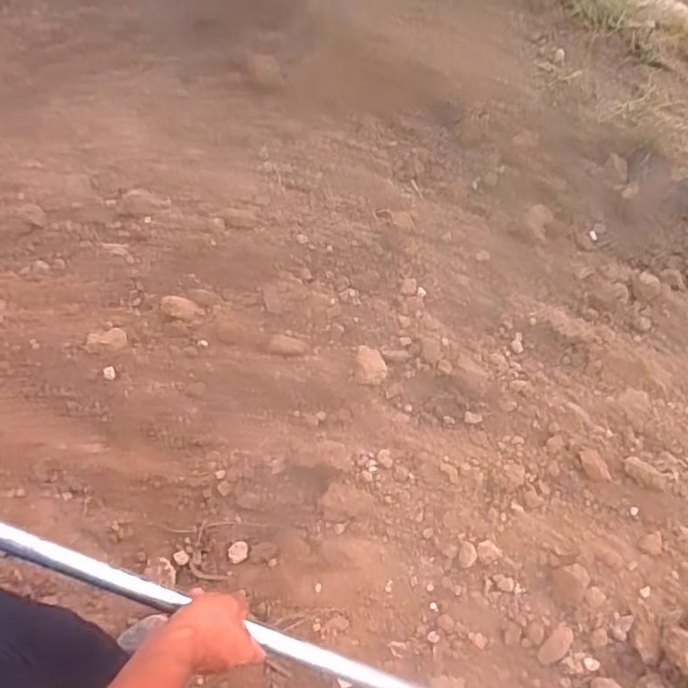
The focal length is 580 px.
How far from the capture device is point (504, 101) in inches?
68.79

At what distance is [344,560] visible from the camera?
128.5 centimetres

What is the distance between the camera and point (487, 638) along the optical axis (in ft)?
3.926

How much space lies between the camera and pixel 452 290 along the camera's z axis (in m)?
1.617

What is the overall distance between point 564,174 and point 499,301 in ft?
1.454

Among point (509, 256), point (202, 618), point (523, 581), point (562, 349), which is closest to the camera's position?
point (202, 618)

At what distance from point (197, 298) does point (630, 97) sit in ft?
4.527

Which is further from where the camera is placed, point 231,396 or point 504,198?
point 504,198

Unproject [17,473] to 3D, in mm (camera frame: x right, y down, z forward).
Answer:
(-795, 318, 1451)

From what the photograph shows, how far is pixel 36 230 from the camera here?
1890 millimetres

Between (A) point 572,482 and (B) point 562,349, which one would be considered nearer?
(A) point 572,482

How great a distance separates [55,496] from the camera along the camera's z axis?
1.442 metres

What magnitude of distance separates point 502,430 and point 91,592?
3.323 feet

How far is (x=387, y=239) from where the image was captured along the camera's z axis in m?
1.667

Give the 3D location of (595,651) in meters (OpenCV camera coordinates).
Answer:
(0.527, 0.644, 1.178)

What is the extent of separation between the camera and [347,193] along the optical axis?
176.4 cm

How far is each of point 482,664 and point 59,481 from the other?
1.070 m

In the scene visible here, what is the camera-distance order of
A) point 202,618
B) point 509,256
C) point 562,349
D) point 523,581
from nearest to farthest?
1. point 202,618
2. point 523,581
3. point 562,349
4. point 509,256

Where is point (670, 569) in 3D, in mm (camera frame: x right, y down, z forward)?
(704, 486, 1210)

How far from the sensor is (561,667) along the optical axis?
3.788 ft

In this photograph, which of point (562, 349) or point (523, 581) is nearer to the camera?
point (523, 581)

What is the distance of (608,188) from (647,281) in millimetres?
292

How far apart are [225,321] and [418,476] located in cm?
65.2
